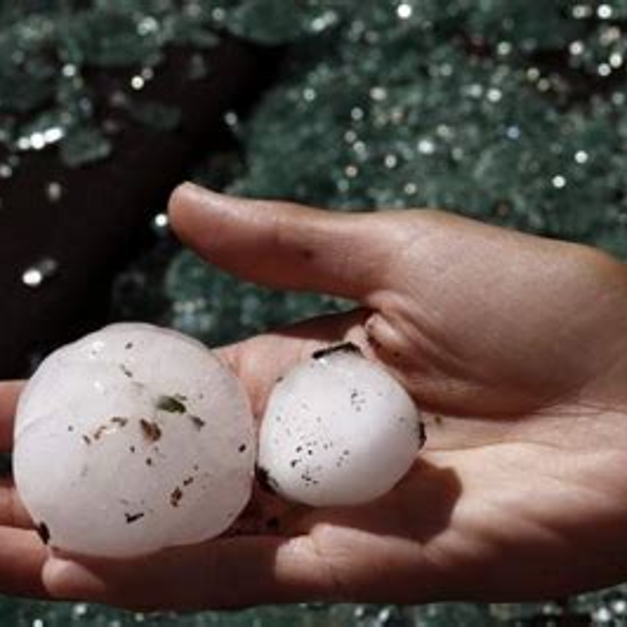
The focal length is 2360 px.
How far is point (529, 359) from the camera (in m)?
0.523
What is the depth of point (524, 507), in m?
0.511
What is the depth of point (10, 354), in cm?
64.6
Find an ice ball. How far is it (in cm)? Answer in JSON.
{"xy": [133, 444], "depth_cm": 50.6}
